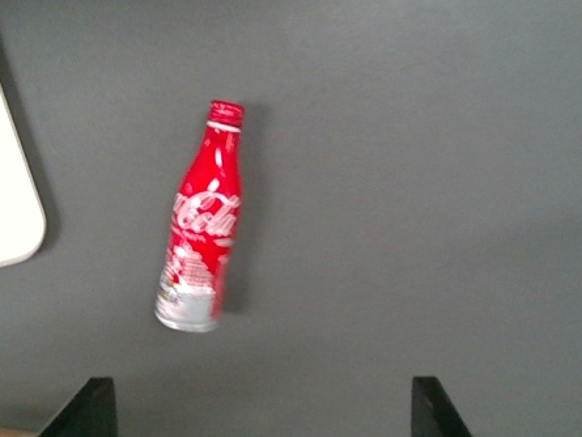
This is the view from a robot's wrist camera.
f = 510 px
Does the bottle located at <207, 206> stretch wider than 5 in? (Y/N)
N.
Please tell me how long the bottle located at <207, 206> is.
7.3 in.
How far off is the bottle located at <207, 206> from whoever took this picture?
15.3 in.
